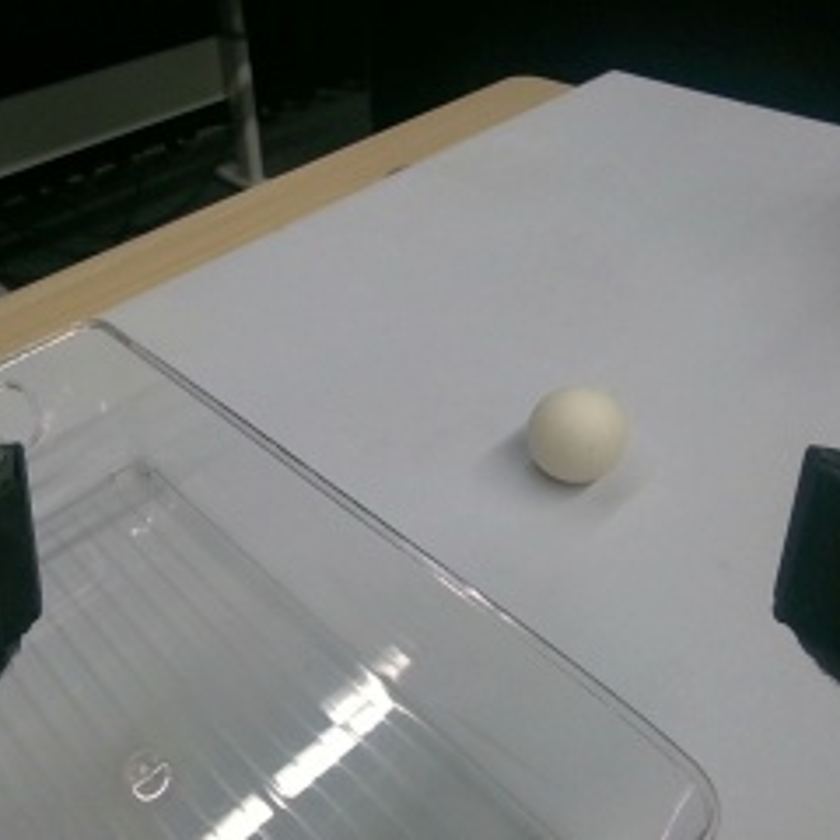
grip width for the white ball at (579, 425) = 4.0 centimetres
